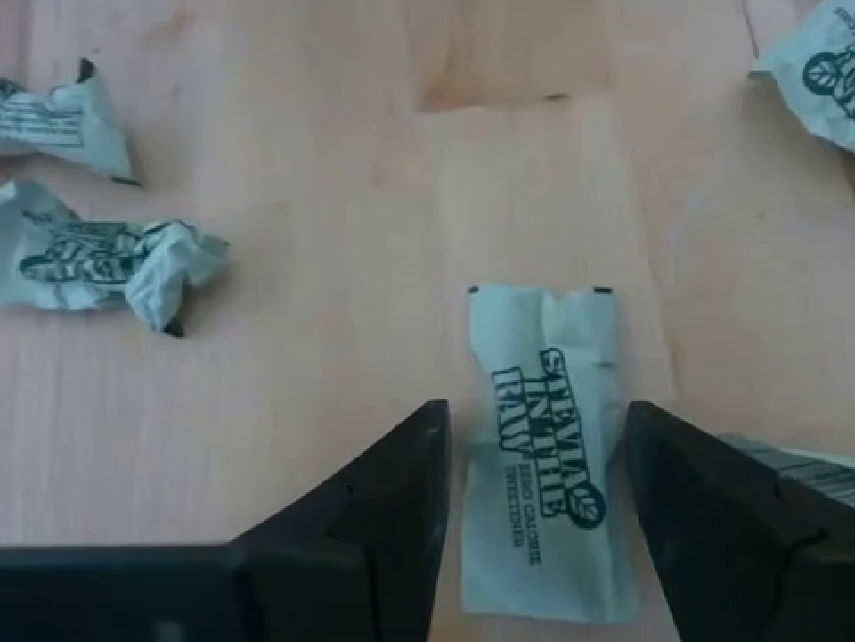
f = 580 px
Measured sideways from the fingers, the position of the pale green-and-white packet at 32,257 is 100 mm left.
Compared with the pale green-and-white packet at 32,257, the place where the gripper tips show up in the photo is lower.
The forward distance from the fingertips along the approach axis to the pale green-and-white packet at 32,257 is 14 mm.
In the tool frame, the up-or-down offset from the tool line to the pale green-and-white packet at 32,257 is 30 mm up.
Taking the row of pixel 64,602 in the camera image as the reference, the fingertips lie above it.
